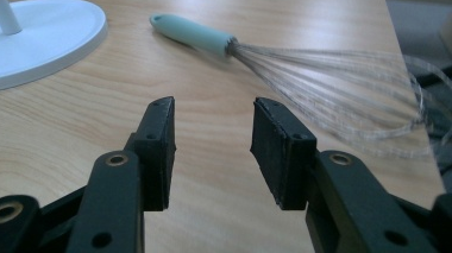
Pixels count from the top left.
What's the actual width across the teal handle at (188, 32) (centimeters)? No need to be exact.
Around 2 cm across.
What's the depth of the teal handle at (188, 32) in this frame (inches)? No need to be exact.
Close to 10 in.
